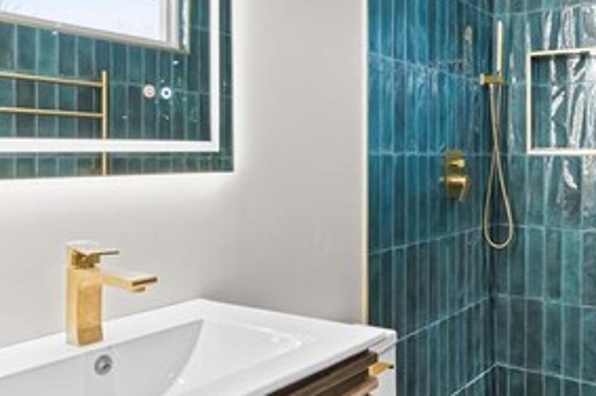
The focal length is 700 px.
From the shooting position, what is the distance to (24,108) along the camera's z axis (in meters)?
1.37

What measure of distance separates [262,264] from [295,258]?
0.13 meters

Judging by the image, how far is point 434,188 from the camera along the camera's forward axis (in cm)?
251

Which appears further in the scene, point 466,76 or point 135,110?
point 466,76

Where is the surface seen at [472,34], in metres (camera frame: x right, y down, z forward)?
(0.71, -0.65, 2.78)

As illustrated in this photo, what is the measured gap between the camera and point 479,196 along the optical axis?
2.82 meters

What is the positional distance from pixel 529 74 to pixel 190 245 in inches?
72.0

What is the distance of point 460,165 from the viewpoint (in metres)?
2.60

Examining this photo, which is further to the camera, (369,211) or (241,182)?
(369,211)

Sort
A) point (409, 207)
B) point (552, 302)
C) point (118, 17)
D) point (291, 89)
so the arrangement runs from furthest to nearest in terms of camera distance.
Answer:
point (552, 302), point (409, 207), point (291, 89), point (118, 17)

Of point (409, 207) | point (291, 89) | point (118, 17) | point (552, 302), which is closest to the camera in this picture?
point (118, 17)

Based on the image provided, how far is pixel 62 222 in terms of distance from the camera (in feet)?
4.56

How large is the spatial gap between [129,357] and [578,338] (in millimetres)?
2023

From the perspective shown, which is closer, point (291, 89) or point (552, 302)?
point (291, 89)

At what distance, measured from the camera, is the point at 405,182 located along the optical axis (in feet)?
7.65

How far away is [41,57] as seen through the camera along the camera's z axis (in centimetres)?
140

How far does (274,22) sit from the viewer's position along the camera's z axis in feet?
6.12

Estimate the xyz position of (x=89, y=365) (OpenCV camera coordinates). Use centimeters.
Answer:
(-36, 30, 127)

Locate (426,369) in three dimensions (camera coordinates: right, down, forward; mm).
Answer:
(466, 621, 2449)

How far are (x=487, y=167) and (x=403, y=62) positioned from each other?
29.7 inches

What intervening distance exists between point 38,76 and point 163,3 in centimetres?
35

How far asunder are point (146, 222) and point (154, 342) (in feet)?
0.90

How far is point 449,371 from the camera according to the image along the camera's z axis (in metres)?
2.59
